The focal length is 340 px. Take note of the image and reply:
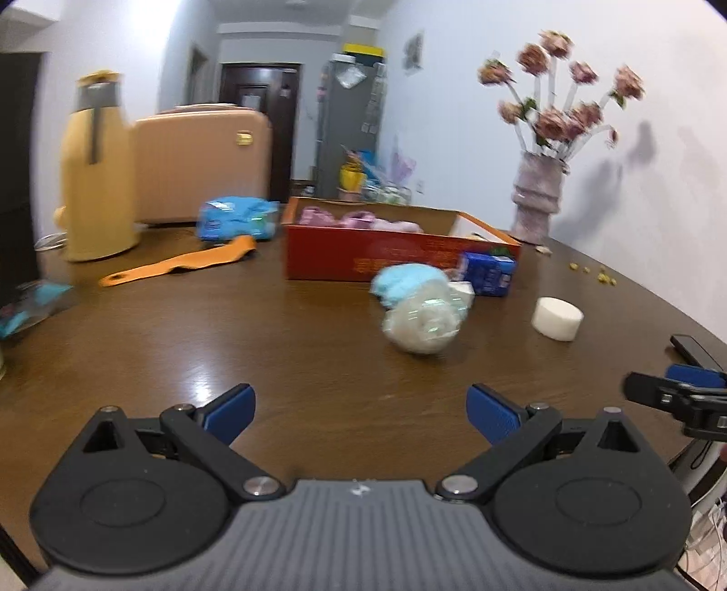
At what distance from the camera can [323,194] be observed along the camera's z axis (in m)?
3.18

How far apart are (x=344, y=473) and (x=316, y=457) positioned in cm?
2.0

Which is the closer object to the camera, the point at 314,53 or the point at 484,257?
the point at 484,257

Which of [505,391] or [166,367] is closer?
[166,367]

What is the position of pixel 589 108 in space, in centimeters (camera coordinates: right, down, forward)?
(53.1, -45.5, 56.3)

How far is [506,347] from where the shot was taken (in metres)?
0.33

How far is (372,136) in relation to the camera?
9.791 ft

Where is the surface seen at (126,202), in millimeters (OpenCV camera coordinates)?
(-390, -168, 444)

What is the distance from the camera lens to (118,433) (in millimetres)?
70

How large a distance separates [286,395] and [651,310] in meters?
0.68

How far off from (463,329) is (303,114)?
4.82 metres

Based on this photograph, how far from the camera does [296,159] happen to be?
4503 millimetres

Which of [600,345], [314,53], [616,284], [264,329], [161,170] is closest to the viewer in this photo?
[264,329]

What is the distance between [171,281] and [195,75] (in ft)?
13.24

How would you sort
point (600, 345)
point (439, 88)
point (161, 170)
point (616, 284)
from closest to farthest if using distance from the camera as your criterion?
point (600, 345) → point (161, 170) → point (616, 284) → point (439, 88)

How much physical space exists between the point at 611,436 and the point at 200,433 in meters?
0.12

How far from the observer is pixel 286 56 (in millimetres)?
3753

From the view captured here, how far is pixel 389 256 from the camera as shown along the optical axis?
16.65 inches

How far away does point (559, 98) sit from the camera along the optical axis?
841 millimetres

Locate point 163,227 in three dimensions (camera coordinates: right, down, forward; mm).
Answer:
(-413, -159, 606)

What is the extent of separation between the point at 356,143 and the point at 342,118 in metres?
0.29

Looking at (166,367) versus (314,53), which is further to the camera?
(314,53)

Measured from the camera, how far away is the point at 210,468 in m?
0.06
